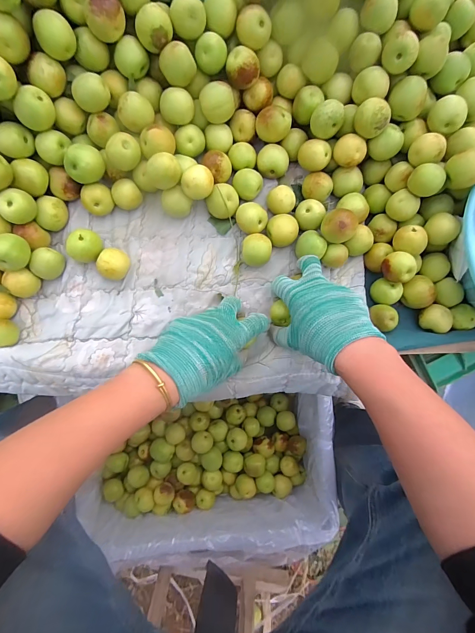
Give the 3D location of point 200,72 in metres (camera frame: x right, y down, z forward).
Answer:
(-0.041, -0.274, 0.351)

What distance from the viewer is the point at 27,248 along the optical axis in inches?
13.48

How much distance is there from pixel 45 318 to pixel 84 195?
5.94 inches

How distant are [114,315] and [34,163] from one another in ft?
0.61

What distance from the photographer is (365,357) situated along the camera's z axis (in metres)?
0.27

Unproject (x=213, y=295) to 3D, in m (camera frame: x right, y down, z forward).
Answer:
(-0.030, -0.026, 0.385)

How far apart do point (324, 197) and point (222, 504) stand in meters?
0.54

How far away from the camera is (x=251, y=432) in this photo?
56.1 cm

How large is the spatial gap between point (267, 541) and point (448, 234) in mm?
488

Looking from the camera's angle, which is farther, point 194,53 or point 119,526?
point 119,526

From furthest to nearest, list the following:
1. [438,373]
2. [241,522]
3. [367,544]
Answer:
[241,522] > [438,373] > [367,544]

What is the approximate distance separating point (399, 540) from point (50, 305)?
449 mm

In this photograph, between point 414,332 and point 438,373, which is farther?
point 438,373

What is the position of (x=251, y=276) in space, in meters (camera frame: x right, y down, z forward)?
(0.017, -0.050, 0.388)

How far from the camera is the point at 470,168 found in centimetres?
32.8

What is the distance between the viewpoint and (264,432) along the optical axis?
0.59 metres

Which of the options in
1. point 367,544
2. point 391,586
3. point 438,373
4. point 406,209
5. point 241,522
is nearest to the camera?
point 391,586

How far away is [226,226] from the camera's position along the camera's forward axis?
388 millimetres

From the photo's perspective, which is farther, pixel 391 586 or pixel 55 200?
pixel 55 200

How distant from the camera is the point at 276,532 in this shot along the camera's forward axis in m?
0.48

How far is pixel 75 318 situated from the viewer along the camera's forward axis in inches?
14.31

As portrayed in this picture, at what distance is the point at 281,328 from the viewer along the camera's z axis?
349 millimetres

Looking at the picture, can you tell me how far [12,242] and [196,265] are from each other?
193 mm
